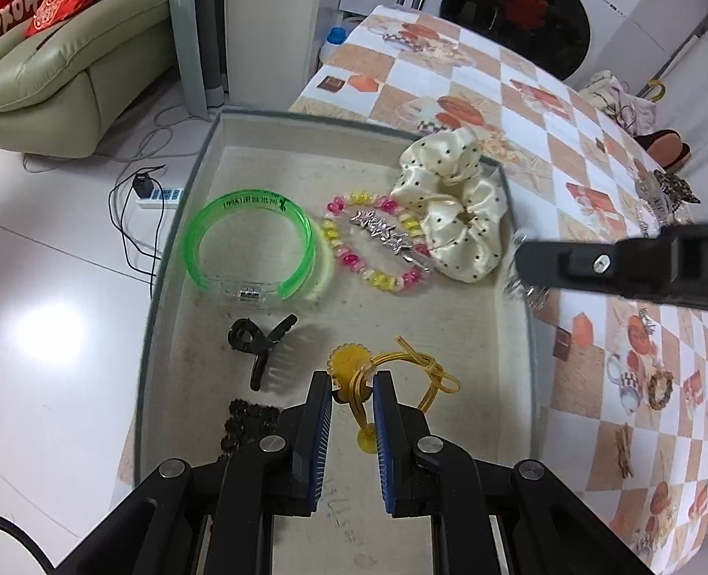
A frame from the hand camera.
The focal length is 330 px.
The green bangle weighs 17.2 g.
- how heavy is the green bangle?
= The green bangle weighs 17.2 g.
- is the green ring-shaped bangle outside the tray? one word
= no
- How much distance separates the camera from the tray seen at (179, 231) (centimeters)? Digits only.
= 15.9
- Say how far the point at (257, 173) is from the tray seen at (179, 231). [centimeters] Digits only.
= 7.7
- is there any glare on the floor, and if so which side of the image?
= yes, bright glare on the left
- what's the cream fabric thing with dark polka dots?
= a hair scrunchie
- From the camera's viewpoint, is the point at (190, 491) closer in than the point at (257, 173)?
= yes
